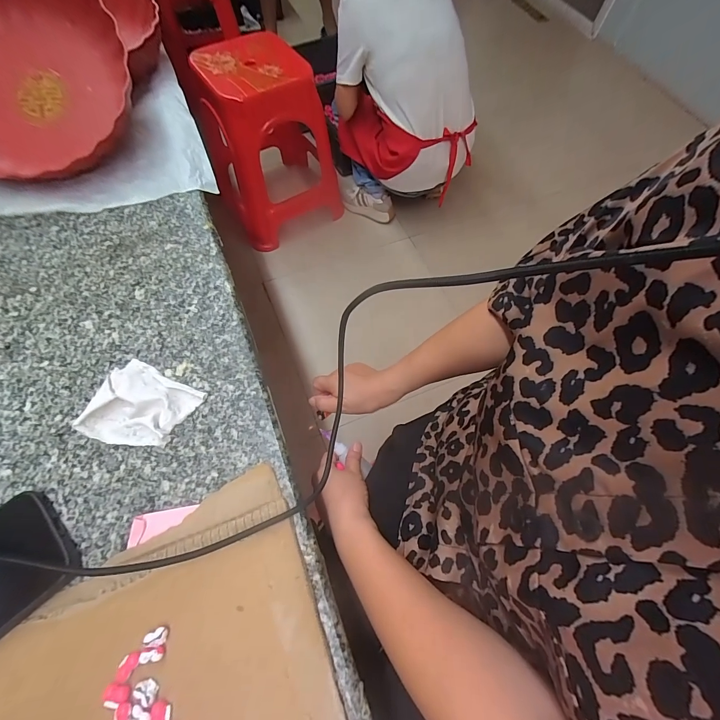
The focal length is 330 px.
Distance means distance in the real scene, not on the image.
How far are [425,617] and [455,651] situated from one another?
28 millimetres

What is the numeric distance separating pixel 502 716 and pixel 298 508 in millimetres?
177

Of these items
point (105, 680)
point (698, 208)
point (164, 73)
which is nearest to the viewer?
point (698, 208)

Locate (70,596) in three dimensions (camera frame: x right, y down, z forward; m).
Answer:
(-0.205, 0.167, 0.234)

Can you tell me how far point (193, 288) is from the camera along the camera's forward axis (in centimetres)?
34.7

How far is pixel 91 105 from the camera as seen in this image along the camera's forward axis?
412 millimetres

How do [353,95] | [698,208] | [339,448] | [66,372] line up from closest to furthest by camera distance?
[698,208], [66,372], [339,448], [353,95]

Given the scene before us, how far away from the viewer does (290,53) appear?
1.061 m

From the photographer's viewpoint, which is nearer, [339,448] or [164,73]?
[339,448]

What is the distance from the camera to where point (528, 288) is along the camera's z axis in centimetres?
34.3

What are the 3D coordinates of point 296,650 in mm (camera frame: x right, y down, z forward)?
(-43, 195, 221)

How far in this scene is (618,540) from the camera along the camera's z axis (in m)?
0.148

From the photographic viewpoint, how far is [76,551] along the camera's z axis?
0.248 m

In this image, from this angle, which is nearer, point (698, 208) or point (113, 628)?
point (698, 208)

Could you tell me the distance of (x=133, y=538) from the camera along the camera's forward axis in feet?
0.813

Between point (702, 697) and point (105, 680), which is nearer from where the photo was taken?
point (702, 697)

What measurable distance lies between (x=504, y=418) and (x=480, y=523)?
0.070 meters

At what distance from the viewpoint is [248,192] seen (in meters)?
1.201

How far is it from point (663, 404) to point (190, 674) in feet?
1.039

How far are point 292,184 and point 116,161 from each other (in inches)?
50.49

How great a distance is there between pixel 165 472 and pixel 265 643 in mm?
147

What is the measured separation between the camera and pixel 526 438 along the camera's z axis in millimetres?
197

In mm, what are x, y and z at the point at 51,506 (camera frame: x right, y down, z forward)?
(-242, 114, 259)
